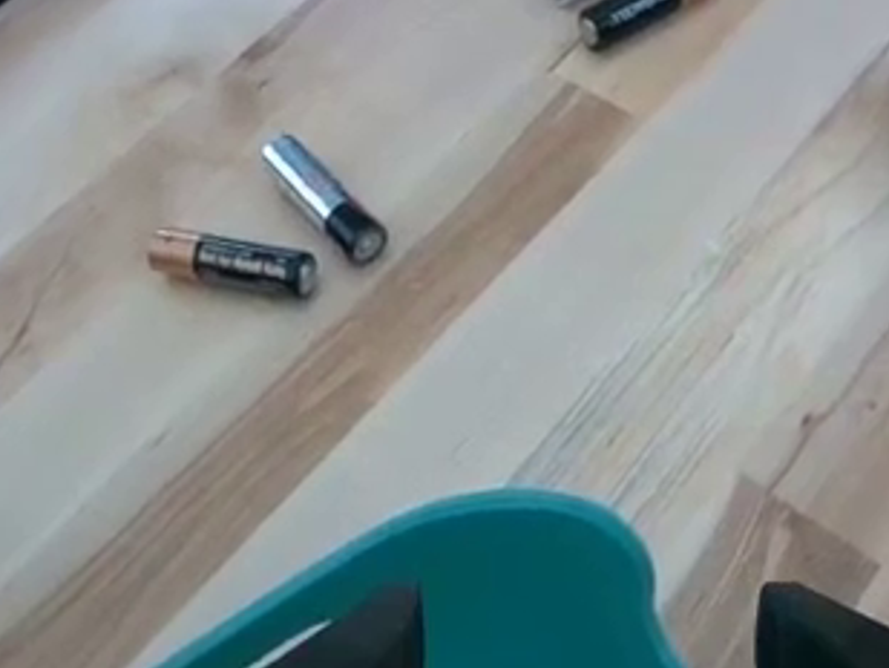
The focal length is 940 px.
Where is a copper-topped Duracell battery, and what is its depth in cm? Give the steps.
Position in the image: (208, 260)
Edge pixels: (151, 249), (315, 278)
Span in the image = sqrt((315 - 151)^2 + (278 - 249)^2) = 167 px
Actual span ≈ 5.1 cm
Distance from the camera = focal length * actual span / span in the image = 940 * 5.1 / 167 = 28.7 cm
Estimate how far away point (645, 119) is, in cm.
29.2
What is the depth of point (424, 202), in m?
0.285
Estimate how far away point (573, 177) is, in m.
0.285
